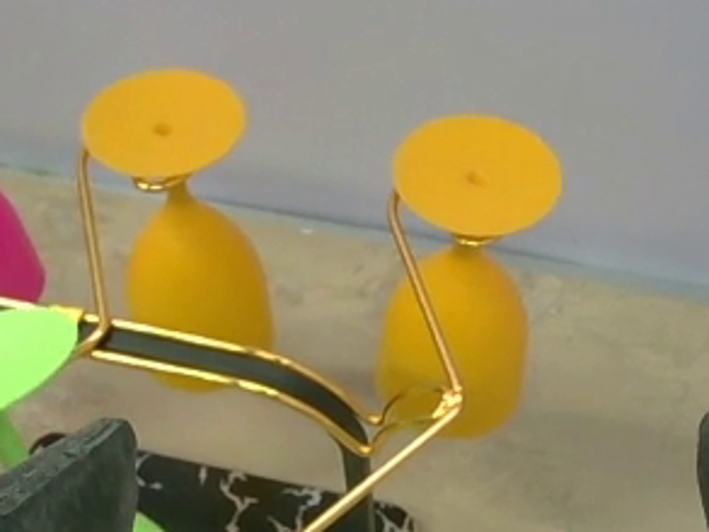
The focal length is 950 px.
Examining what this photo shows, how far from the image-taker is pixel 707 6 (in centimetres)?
58.8

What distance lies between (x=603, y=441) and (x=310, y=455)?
0.208m

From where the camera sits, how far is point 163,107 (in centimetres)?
46.6

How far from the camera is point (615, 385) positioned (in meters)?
0.690

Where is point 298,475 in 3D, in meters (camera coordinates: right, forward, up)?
(-0.038, 0.647, -0.143)

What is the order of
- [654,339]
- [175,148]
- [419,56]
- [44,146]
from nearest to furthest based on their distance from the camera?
[175,148], [419,56], [654,339], [44,146]

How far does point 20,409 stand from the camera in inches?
27.06

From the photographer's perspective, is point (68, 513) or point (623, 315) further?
point (623, 315)

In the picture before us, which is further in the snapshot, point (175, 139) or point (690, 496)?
point (690, 496)

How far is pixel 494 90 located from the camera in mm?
678

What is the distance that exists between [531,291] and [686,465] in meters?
0.182

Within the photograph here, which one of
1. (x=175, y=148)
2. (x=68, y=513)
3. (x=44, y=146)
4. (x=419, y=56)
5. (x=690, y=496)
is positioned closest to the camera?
(x=68, y=513)

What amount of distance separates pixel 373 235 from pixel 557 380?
0.195 meters

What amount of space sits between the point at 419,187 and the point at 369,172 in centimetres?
35.5

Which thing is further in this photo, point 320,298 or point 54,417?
point 320,298

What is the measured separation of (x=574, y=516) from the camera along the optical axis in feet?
2.055

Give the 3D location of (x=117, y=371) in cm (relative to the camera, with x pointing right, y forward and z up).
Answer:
(-17.3, 70.7, -7.8)

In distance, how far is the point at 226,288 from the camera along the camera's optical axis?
511 mm

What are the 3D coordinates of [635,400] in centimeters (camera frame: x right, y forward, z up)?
(20.6, 68.2, -9.9)

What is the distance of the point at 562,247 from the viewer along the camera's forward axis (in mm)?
767

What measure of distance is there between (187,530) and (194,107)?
0.936 feet

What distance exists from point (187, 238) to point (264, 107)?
0.270m

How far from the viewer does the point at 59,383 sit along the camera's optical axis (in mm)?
701
